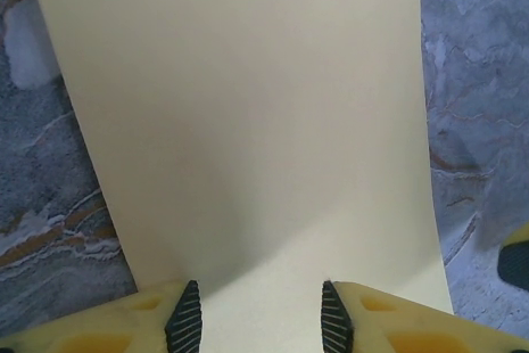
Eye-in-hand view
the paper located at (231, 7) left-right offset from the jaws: Left 0.006 m.
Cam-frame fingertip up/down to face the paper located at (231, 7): Up.
